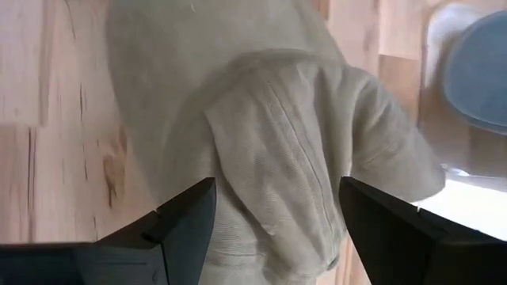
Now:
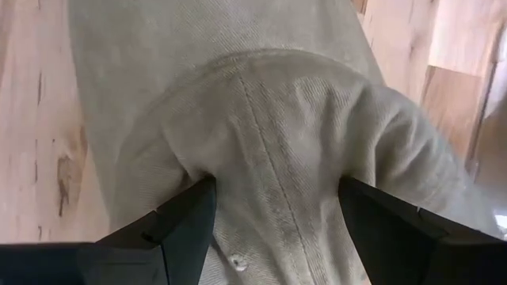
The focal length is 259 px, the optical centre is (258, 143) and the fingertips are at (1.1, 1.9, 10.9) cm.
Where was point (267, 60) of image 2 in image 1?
[273, 59]
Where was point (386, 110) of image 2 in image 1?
[359, 81]
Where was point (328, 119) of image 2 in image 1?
[324, 91]
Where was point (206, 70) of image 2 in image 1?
[231, 67]
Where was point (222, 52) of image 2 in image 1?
[239, 53]
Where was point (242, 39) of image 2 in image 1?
[252, 43]
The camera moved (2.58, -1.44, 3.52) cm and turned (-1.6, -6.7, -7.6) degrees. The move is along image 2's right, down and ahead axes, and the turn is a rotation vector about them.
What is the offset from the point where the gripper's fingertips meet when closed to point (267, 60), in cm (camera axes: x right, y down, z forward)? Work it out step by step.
In image 1: (273, 59)
Lens distortion: small
Corrected for the turn = (273, 59) rotated by (1.6, 6.7, 7.6) degrees = (316, 54)
Shift in x = 316 - 267 = 49 px
Pixels from centre = 316 - 258 = 58 px
Depth = (focal length * move right - pixels from centre * move ahead) / shift = (259 * 2.58 - 58 * 3.52) / 49 = (668.22 - 204.16) / 49 = 464.06 / 49 = 9.5 cm
Right of the camera = (x - centre x) * depth / focal length = (267 - 258) * 9.5 / 259 = 0.3 cm
Down from the camera = (y - centre y) * depth / focal length = (60 - 143) * 9.5 / 259 = -3.0 cm
From the fingertips = (right, down, depth) - fingertips = (0.3, -3.0, 9.5) - (1.1, 1.9, 10.9) = (-0.8, -4.9, -1.4) cm
Between the fingers? no
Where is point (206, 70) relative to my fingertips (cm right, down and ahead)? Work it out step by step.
In image 1: (231, 67)
Lens distortion: small
Corrected for the turn = (231, 67) rotated by (1.6, 6.7, 7.6) degrees = (272, 58)
Shift in x = 272 - 206 = 66 px
Pixels from centre = 272 - 258 = 14 px
Depth = (focal length * move right - pixels from centre * move ahead) / shift = (259 * 2.58 - 14 * 3.52) / 66 = (668.22 - 49.28) / 66 = 618.94 / 66 = 9.4 cm
Right of the camera = (x - centre x) * depth / focal length = (206 - 258) * 9.4 / 259 = -1.9 cm
Down from the camera = (y - centre y) * depth / focal length = (70 - 143) * 9.4 / 259 = -2.6 cm
From the fingertips = (right, down, depth) - fingertips = (-1.9, -2.6, 9.4) - (1.1, 1.9, 10.9) = (-3.0, -4.5, -1.5) cm
Between the fingers? no
